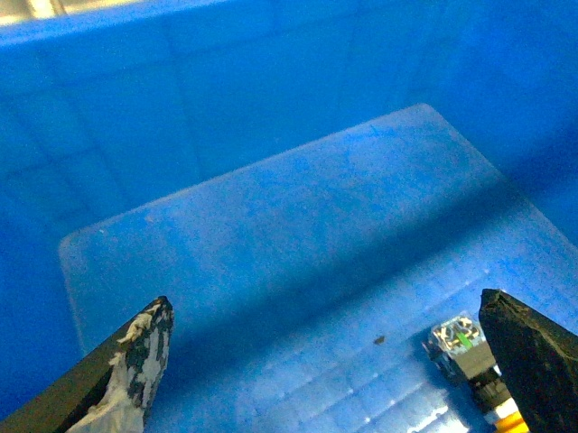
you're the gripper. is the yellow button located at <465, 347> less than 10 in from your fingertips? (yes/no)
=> yes
